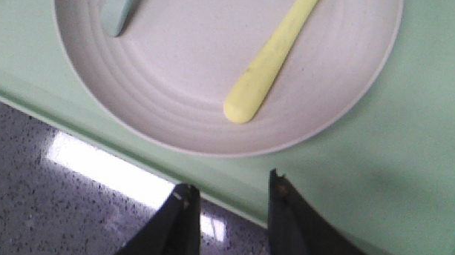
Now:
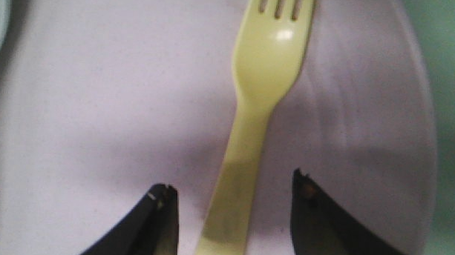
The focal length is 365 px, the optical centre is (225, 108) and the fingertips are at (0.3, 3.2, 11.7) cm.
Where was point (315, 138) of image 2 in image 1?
[336, 24]
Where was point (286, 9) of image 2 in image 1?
out of view
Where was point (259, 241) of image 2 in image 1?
[288, 71]
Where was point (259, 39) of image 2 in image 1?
out of view
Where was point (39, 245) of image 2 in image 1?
[160, 34]
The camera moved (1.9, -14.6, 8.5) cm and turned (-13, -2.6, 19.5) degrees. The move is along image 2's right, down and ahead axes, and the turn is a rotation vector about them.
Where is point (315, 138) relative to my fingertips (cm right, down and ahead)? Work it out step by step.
Same point in image 1: (336, 24)
Lens distortion: small
With the camera's turn undone = (336, 24) rotated by (13, 2.6, -19.5) degrees = (312, -110)
Shift in y = -110 - 138 = -248 px
Pixels from centre = -110 - 108 = -218 px
Depth = (focal length * move down - pixels from centre * move ahead) / shift = (365 * (-14.6) - (-218) * 8.5) / (-248) = (-5329 - (-1853)) / (-248) = -3476 / (-248) = 14.0 cm
Right of the camera = (x - centre x) * depth / focal length = (315 - 225) * 14.0 / 365 = 3.5 cm
Down from the camera = (y - centre y) * depth / focal length = (138 - 108) * 14.0 / 365 = 1.2 cm
From the fingertips = (right, down, depth) - fingertips = (3.5, 1.2, 14.0) - (0.3, 3.2, 11.7) = (3.2, -2.0, 2.3) cm
Would the fingertips close on that exact spot? no
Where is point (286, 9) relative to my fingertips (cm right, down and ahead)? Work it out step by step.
Same point in image 1: out of view, so can't triangulate
Depth ~ 13.1 cm
Right of the camera = (x - centre x) * depth / focal length = (286 - 225) * 13.1 / 365 = 2.2 cm
Down from the camera = (y - centre y) * depth / focal length = (9 - 108) * 13.1 / 365 = -3.6 cm
From the fingertips = (right, down, depth) - fingertips = (2.2, -3.6, 13.1) - (0.3, 3.2, 11.7) = (1.9, -6.8, 1.4) cm
Would the fingertips close on that exact spot? no
